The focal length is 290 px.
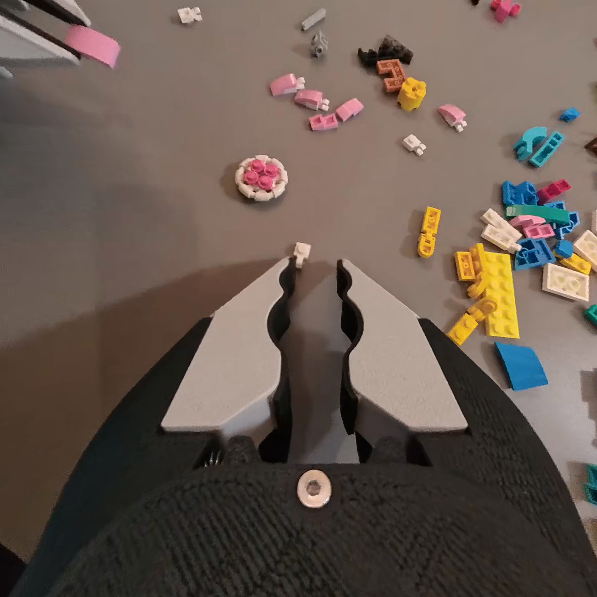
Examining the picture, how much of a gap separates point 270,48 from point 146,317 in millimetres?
193

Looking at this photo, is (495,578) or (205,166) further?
(205,166)

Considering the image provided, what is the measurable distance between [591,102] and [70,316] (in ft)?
1.18

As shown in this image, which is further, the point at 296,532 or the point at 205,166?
the point at 205,166

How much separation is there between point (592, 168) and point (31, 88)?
1.165ft

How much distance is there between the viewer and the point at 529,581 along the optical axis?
0.04 m

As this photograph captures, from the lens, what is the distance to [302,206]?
16.5cm

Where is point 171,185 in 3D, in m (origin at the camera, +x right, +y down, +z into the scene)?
(-0.070, -0.064, 0.165)

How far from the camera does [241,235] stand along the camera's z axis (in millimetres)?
159

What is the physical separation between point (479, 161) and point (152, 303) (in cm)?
21.2

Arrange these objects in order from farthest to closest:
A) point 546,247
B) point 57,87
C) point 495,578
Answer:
point 57,87, point 546,247, point 495,578

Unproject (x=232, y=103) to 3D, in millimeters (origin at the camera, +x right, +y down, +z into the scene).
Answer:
(-40, -123, 180)

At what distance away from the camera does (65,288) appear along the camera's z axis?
0.490ft

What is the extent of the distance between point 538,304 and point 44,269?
0.26 m

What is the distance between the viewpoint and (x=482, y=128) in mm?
183

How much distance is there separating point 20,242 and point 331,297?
158 millimetres

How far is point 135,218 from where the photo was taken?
16.0cm

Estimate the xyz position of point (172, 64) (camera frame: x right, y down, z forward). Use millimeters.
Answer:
(-79, -150, 185)

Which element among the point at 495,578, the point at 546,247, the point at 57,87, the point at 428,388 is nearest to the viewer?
the point at 495,578

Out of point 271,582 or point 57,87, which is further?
point 57,87

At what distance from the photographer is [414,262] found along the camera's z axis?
0.16 meters

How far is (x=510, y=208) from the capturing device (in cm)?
16.6

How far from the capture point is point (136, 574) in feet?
0.15
